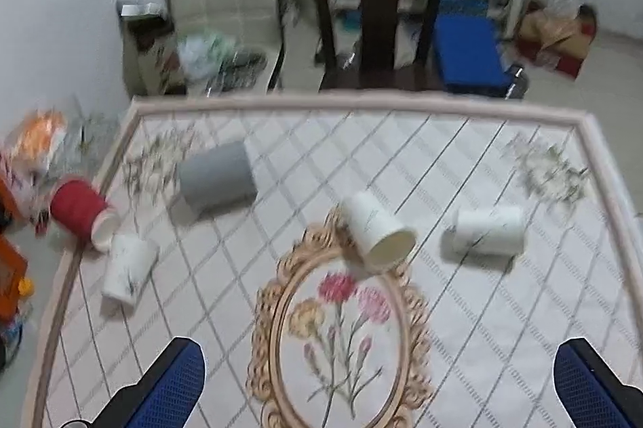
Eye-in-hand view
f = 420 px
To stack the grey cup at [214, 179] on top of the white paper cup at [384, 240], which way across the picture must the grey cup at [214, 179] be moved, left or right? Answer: Right
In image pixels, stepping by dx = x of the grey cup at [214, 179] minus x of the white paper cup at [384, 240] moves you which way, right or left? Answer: Left
